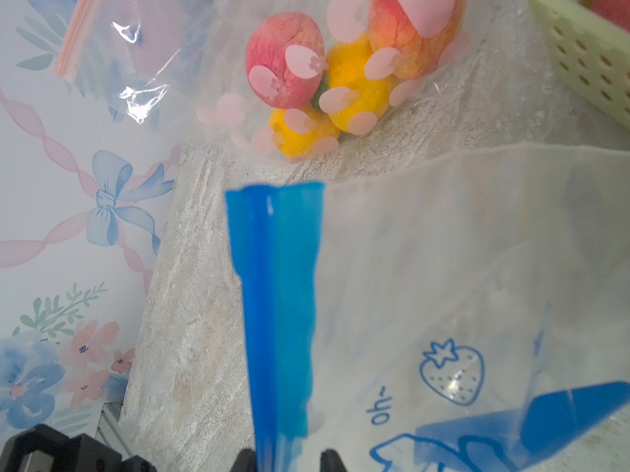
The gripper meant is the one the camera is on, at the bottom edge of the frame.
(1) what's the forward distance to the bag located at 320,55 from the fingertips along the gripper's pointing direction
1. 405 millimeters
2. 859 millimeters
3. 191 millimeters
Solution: 3. 191 millimeters
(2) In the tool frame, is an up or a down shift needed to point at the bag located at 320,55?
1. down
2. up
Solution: 2. up
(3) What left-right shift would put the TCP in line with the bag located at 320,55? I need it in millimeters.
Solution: Right by 17 millimeters.
